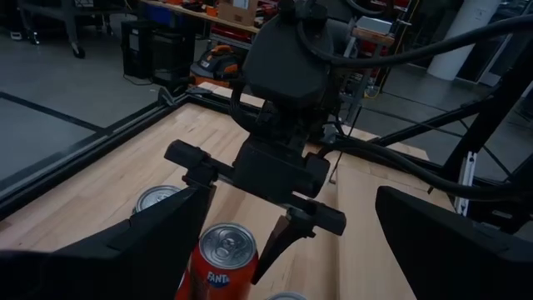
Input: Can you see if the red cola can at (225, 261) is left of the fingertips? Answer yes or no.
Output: Yes.
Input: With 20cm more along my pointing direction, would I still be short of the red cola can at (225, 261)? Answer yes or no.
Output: No.
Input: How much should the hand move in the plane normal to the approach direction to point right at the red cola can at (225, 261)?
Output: 5.0cm to the left, 12.3cm down.
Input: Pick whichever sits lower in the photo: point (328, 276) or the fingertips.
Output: Point (328, 276).
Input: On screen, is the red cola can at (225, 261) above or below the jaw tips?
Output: Below.
